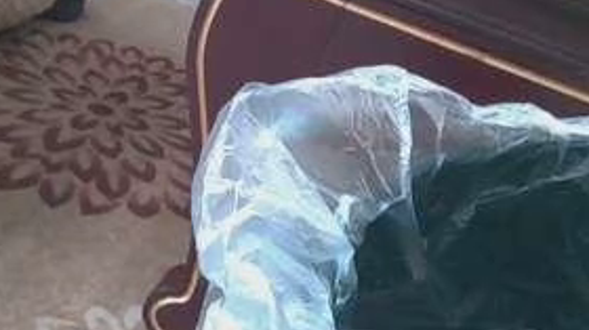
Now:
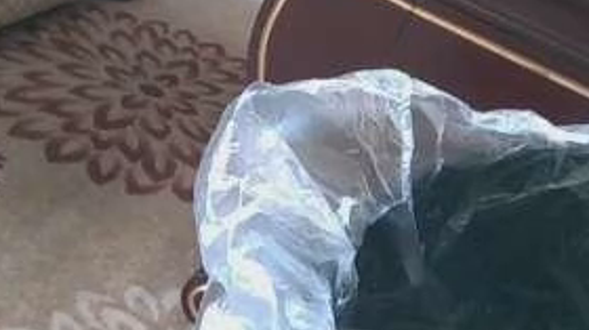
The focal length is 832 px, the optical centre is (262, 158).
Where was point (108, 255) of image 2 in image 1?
[66, 278]
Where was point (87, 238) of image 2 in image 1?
[43, 263]
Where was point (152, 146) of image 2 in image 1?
[105, 164]
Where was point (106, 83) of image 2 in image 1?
[54, 105]
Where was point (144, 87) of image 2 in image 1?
[92, 106]
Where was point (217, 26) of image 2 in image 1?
[165, 40]
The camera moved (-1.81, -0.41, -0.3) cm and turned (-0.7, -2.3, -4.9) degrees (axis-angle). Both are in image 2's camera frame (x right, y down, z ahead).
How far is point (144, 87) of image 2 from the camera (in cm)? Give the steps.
In image 1: (92, 106)
Lens distortion: small
With the camera's turn undone = (92, 106) rotated by (0.7, 2.3, 4.9) degrees = (132, 83)
Disparity in x = 132 - 144 = -12 px
Pixels from centre = 132 - 262 = -130 px
Depth = (focal length * move right - pixels from centre * move ahead) / disparity = (832 * (-1.81) - (-130) * (-0.3)) / (-12) = (-1505.92 - 39) / (-12) = -1544.92 / (-12) = 128.7 cm
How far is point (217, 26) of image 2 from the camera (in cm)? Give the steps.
In image 1: (165, 40)
Lens distortion: small
With the camera's turn undone = (165, 40) rotated by (0.7, 2.3, 4.9) degrees = (209, 24)
Disparity in x = 209 - 217 = -8 px, too small to triangulate
Estimated depth ≈ 159.6 cm
